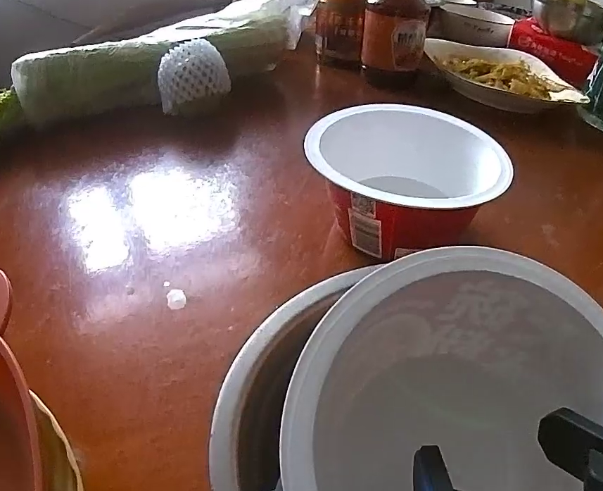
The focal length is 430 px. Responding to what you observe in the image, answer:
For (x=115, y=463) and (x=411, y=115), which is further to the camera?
(x=411, y=115)

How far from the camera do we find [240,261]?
0.770 feet

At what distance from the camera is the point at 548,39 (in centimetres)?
43.3

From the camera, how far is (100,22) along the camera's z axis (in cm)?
111.5

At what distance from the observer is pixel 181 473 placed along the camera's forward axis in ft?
0.493

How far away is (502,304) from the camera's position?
120 mm

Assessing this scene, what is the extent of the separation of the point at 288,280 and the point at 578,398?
5.90 inches

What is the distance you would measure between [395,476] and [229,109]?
0.339 meters

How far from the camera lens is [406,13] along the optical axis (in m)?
0.360

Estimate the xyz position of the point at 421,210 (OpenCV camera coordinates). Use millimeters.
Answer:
(51, -16, 183)

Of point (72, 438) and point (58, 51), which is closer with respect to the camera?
point (72, 438)

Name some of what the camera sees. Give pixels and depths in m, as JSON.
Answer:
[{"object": "empty red instant-noodle bowl", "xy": [407, 185], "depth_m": 0.271}, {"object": "round brown table", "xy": [125, 249], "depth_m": 0.249}, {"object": "white plastic bowl", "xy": [462, 389], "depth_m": 0.134}]

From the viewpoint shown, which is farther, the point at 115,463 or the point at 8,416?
the point at 115,463

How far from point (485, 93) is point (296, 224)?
0.247 metres

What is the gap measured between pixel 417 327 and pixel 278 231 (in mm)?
139

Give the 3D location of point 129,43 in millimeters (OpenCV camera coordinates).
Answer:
(-164, -196, 352)

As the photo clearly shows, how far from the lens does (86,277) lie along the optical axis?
23.4cm

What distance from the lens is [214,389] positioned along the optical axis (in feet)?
0.584
